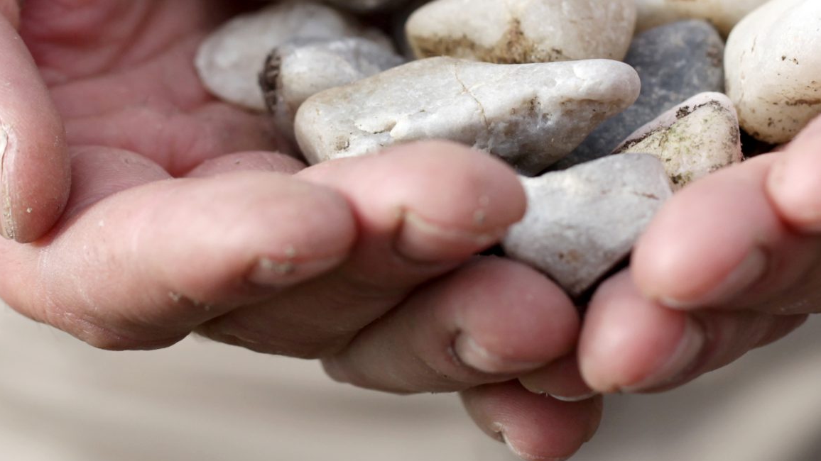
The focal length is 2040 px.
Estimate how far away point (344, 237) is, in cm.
25.7
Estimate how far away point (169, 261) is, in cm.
26.2
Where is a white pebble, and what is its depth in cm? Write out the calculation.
Pixel: (467, 108)
Endpoints: (293, 123), (634, 98)
Size in the image = sqrt((634 - 293)**2 + (123 - 98)**2) = 342 px
True size ~ 5.2 cm
Depth = focal length * true size / size in the image = 2040 * 5.2 / 342 = 31.0 cm
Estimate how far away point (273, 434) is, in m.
0.437
